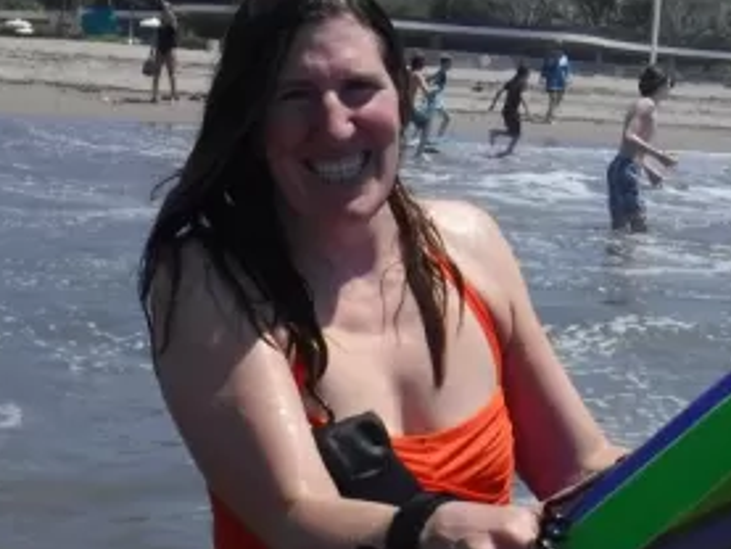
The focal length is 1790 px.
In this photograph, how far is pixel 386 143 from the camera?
2.25 metres

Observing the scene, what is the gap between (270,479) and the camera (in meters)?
2.03

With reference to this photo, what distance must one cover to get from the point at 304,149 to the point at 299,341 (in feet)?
0.80

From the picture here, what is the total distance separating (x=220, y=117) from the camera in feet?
7.47

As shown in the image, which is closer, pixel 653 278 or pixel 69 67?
pixel 653 278

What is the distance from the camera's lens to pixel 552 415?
2.44 meters

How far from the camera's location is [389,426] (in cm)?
220

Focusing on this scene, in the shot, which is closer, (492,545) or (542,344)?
(492,545)

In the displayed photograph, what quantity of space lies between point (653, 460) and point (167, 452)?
4.91 meters

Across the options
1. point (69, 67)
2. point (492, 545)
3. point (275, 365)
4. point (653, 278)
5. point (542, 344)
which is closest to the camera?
point (492, 545)

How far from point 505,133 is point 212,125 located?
23105mm

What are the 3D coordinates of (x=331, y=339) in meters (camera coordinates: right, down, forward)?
(-0.04, 0.08, 2.22)

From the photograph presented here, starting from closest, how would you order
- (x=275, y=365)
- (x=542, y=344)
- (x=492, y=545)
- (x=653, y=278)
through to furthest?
1. (x=492, y=545)
2. (x=275, y=365)
3. (x=542, y=344)
4. (x=653, y=278)

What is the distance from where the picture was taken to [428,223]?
241 cm

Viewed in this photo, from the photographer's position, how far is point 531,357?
244 centimetres

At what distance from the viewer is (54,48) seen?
1804 inches

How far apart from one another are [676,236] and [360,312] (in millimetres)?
13767

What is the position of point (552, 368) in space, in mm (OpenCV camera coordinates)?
(260, 130, 2473)

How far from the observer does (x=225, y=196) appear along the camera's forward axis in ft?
7.36

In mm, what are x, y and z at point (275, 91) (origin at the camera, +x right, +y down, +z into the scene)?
(-111, -228, 2230)

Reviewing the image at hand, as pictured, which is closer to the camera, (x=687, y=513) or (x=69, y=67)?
(x=687, y=513)

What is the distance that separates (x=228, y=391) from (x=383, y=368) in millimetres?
240

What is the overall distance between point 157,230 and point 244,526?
0.38 meters
